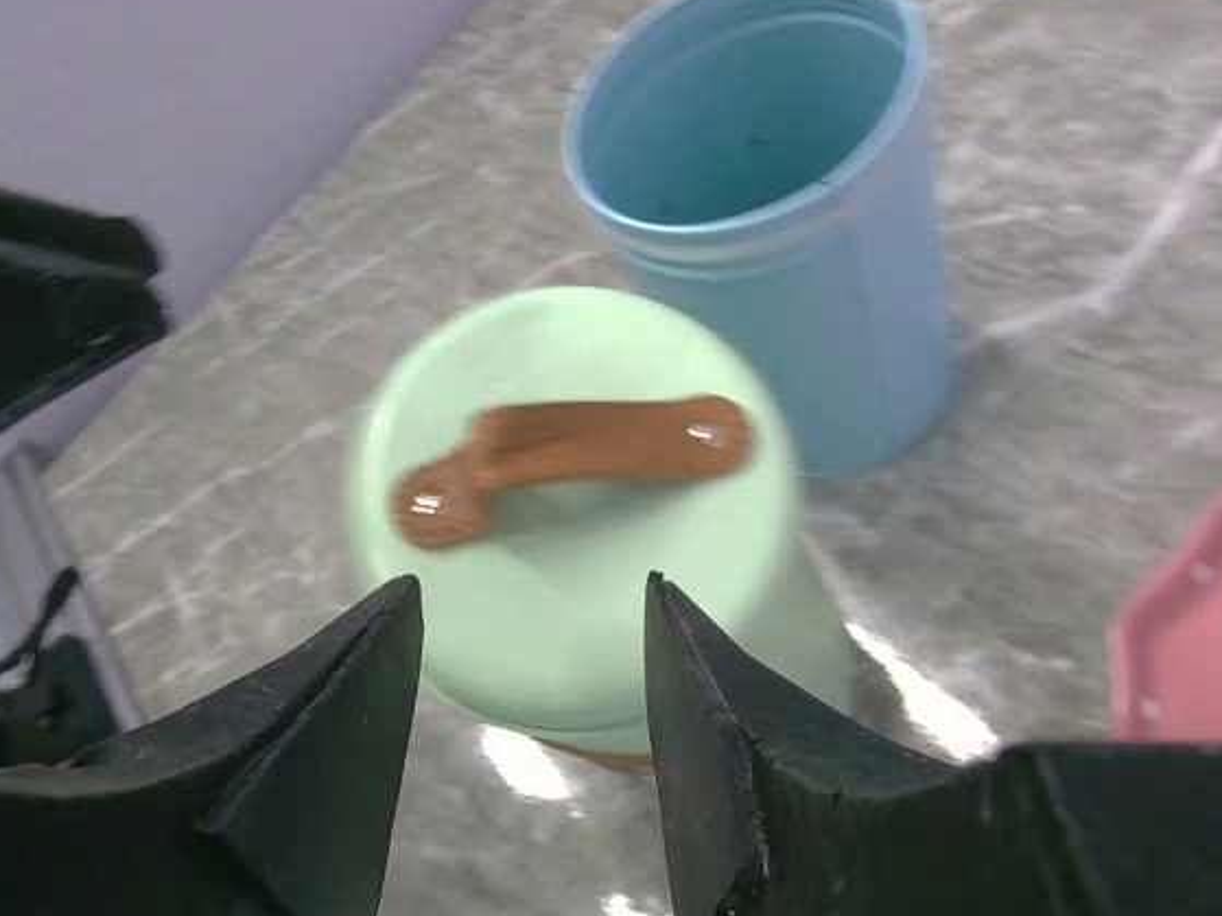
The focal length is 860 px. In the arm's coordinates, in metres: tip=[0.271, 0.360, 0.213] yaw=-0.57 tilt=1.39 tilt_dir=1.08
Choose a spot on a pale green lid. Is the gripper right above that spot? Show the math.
Pale green lid: at (534, 606)
Going straight down, the gripper lands at: (610, 657)
Gap right in the picture: about -0.016 m
Gap up in the picture: about 0.012 m
Picture right, in the arm's axes = (cos(yaw), sin(yaw)) = (cos(-0.57), sin(-0.57)) = (0.842, -0.540)
Picture up, in the arm's axes = (-sin(yaw), cos(yaw)) = (0.540, 0.842)
Move = gap right * picture right + gap up * picture up = -0.016 * (0.842, -0.540) + 0.012 * (0.540, 0.842) = (-0.007, 0.019) m
New position = tip + move = (0.271, 0.360) + (-0.007, 0.019) = (0.264, 0.379) m
Distance to move = sqrt((-0.007)^2 + 0.019^2) = 0.02025 m
Lined up (within 0.02 m)? 0.02025 >= 0.02, so no
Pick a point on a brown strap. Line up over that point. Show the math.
Brown strap: at (685, 440)
Going straight down, the gripper lands at: (610, 657)
Gap right in the picture: about 0.020 m
Gap up in the picture: about 0.046 m
Picture right, in the arm's axes = (cos(yaw), sin(yaw)) = (cos(-0.57), sin(-0.57)) = (0.842, -0.540)
Picture up, in the arm's axes = (-sin(yaw), cos(yaw)) = (0.540, 0.842)
Move = gap right * picture right + gap up * picture up = 0.020 * (0.842, -0.540) + 0.046 * (0.540, 0.842) = (0.042, 0.028) m
New position = tip + move = (0.271, 0.360) + (0.042, 0.028) = (0.313, 0.388) m
Distance to move = sqrt(0.042^2 + 0.028^2) = 0.050 m
Lined up to begin with (within 0.02 m)? 0.050 >= 0.02, so no
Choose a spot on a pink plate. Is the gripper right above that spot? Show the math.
Pink plate: at (1177, 632)
Going straight down, the gripper lands at: (610, 657)
Gap right in the picture: about 0.129 m
Gap up in the picture: about 0.035 m
Picture right, in the arm's axes = (cos(yaw), sin(yaw)) = (cos(-0.57), sin(-0.57)) = (0.842, -0.540)
Picture up, in the arm's axes = (-sin(yaw), cos(yaw)) = (0.540, 0.842)
Move = gap right * picture right + gap up * picture up = 0.129 * (0.842, -0.540) + 0.035 * (0.540, 0.842) = (0.128, -0.040) m
New position = tip + move = (0.271, 0.360) + (0.128, -0.040) = (0.399, 0.320) m
Distance to move = sqrt(0.128^2 + (-0.040)^2) = 0.134 m
Lined up (within 0.02 m)? 0.134 >= 0.02, so no
